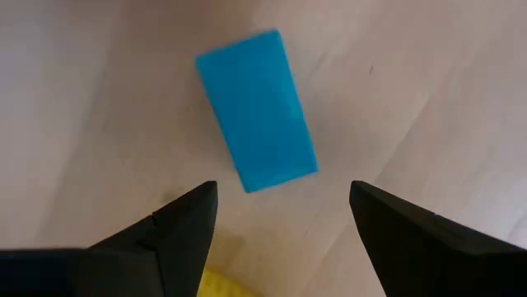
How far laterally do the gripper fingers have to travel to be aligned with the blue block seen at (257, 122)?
0.5 in to the left

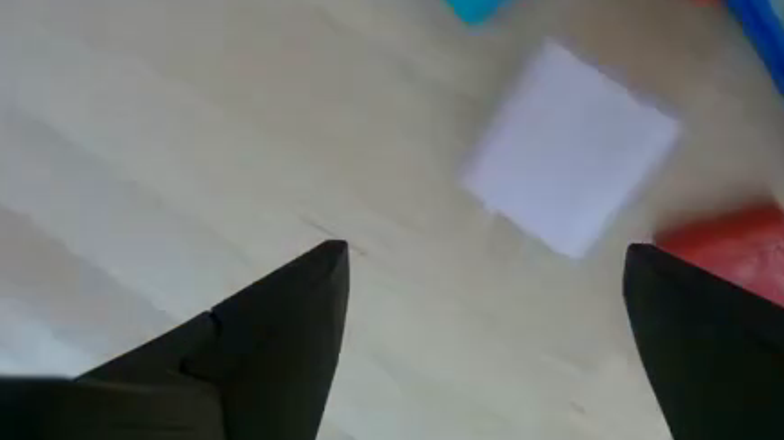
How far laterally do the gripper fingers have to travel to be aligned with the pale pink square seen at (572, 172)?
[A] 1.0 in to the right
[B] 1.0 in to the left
[A] 1.0 in to the right

